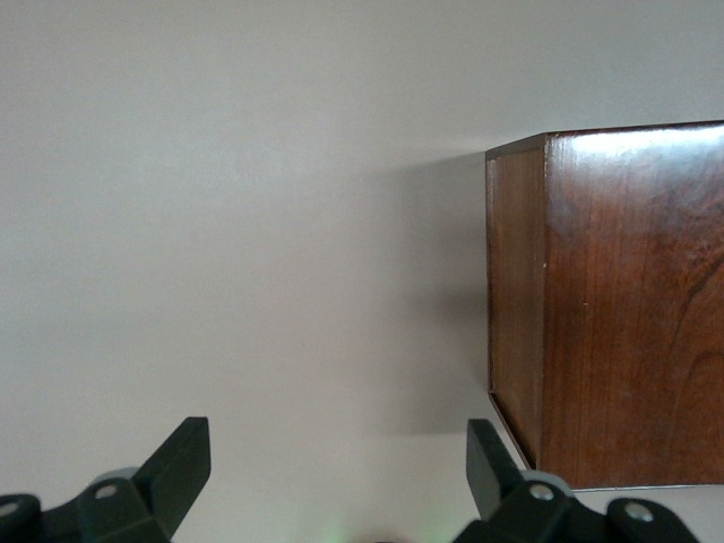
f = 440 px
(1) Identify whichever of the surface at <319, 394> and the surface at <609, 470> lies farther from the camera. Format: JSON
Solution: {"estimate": "surface at <319, 394>"}
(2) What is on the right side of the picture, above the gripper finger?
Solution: It is a glossy brown wooden box or cabinet.
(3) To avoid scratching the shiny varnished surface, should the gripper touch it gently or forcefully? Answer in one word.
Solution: Gently
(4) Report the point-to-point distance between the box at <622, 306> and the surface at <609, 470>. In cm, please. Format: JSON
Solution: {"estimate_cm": 16.9}
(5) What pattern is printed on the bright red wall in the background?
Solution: The wall is plain and off-white.
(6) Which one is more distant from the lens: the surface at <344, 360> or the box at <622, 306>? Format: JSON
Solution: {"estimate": "surface at <344, 360>"}
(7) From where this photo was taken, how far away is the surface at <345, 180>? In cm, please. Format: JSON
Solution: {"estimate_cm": 59.1}
